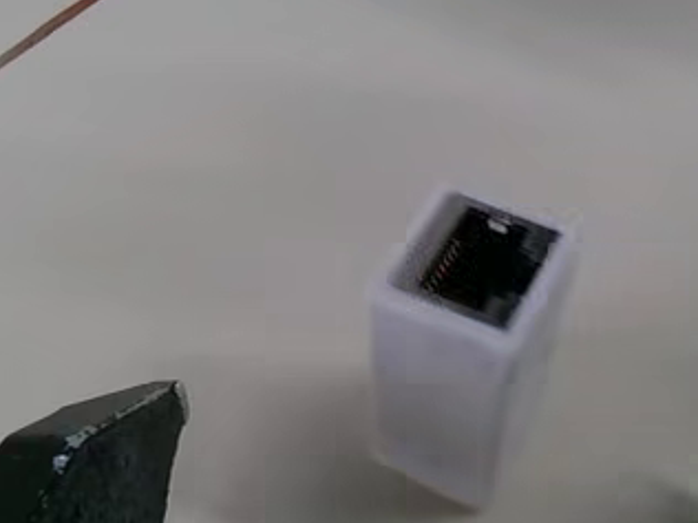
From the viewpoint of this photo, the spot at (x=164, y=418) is 3.7 inches away.
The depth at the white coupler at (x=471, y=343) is 3.5 inches.
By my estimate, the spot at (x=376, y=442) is 4.3 inches from the camera.
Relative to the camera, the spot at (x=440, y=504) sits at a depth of 4.3 inches.
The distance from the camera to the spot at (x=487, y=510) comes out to 4.2 inches.
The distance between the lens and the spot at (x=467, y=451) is 3.9 inches.
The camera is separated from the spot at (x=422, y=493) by 4.3 inches.
